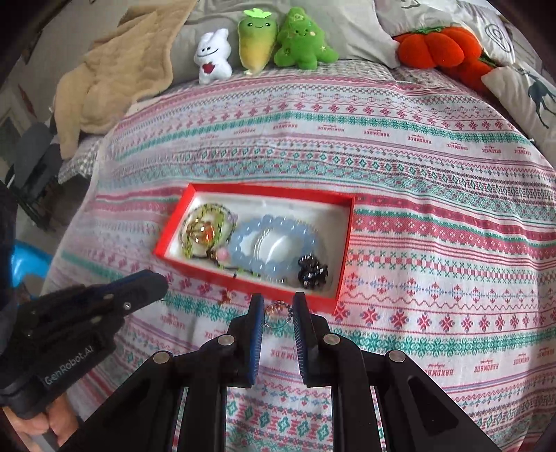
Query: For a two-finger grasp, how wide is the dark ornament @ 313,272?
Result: Approximately 0.022 m
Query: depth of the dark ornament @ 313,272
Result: Approximately 0.157 m
